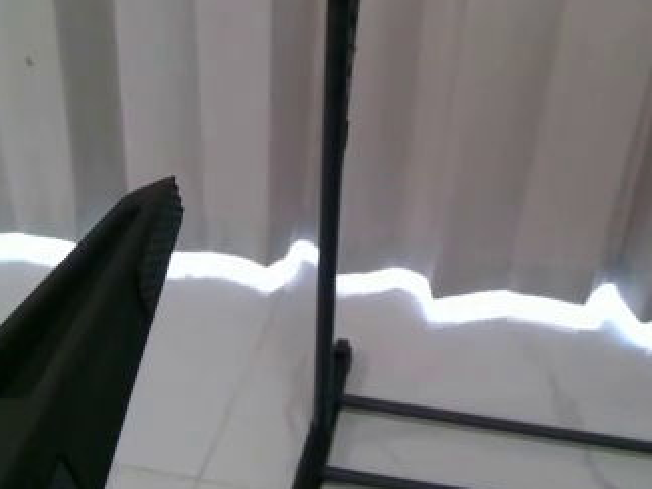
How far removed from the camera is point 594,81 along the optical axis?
106.7 centimetres

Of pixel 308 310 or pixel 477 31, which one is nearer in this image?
pixel 477 31

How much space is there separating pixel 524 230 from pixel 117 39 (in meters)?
0.844

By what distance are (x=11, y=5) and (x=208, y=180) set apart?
1.544ft

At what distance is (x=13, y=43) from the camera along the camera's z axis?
48.84 inches

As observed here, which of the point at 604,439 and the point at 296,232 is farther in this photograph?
the point at 296,232

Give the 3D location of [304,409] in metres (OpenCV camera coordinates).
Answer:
(-0.030, 0.257, 1.037)

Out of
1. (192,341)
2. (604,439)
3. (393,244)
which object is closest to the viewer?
(604,439)

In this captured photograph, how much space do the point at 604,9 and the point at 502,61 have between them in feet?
0.594

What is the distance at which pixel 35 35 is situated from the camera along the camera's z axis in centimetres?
123.0

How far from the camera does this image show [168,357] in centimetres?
111.6

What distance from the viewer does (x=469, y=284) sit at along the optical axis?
1.282 metres

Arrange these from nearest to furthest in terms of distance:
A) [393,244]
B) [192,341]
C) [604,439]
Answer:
[604,439] < [192,341] < [393,244]

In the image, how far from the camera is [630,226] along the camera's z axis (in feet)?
3.949

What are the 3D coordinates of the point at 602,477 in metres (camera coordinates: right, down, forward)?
(0.409, 0.345, 0.948)

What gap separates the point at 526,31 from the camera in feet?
3.451

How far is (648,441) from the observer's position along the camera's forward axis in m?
0.984

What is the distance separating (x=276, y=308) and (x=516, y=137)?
0.539 m

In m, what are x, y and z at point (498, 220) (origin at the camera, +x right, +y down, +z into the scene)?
(0.330, -0.046, 1.230)

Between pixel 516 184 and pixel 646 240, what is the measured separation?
0.897 feet

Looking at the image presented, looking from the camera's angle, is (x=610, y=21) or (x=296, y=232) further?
(x=296, y=232)

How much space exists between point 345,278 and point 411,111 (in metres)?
0.359

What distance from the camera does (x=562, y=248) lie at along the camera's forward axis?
123.6cm
